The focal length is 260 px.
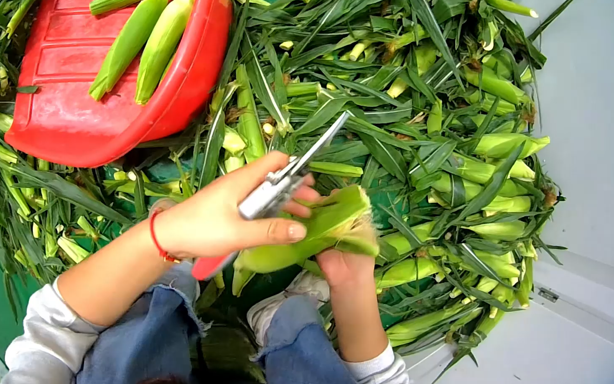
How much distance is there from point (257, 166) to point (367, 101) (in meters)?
0.32

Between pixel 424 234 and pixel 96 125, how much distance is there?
2.438ft

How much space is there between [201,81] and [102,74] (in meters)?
0.19

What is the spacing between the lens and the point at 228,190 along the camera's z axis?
0.630 ft

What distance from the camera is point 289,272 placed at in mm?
605

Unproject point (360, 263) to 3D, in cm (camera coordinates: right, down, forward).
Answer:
(6.4, 8.4, 29.3)

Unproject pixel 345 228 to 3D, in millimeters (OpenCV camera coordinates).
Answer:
(43, 41, 284)

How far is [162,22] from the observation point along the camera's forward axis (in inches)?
11.77

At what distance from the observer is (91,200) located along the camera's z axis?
0.36m

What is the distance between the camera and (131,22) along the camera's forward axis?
29.1 cm

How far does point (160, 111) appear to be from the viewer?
231 millimetres

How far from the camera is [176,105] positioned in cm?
31.1

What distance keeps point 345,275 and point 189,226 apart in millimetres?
191

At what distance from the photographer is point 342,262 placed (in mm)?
298

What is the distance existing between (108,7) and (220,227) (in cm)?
50.2

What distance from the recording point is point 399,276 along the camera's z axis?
0.57 meters

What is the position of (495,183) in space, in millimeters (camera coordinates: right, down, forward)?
(439, -10, 479)

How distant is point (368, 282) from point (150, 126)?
12.11 inches
